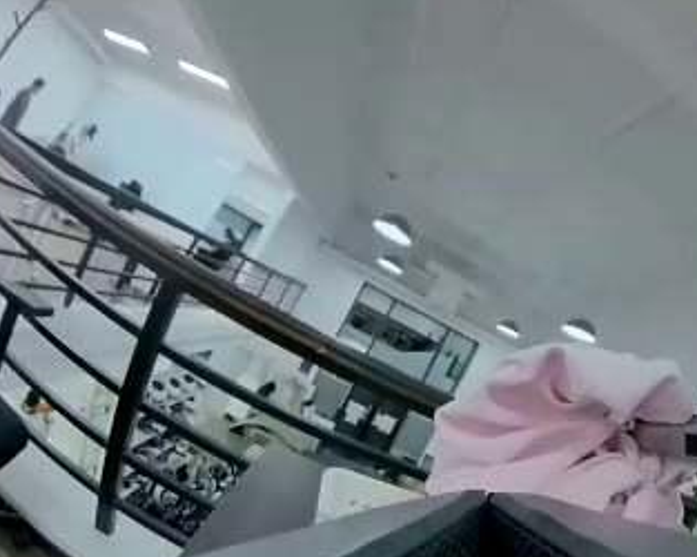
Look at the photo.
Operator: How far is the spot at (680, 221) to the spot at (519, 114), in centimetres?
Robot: 212.7 centimetres
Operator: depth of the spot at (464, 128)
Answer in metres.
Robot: 3.625 metres
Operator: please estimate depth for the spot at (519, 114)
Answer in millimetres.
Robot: 2984 millimetres
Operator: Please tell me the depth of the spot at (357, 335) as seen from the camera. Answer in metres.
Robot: 7.069 metres
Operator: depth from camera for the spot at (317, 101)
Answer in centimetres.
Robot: 365.6 centimetres
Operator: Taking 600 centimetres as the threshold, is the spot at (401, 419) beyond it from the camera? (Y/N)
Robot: Y
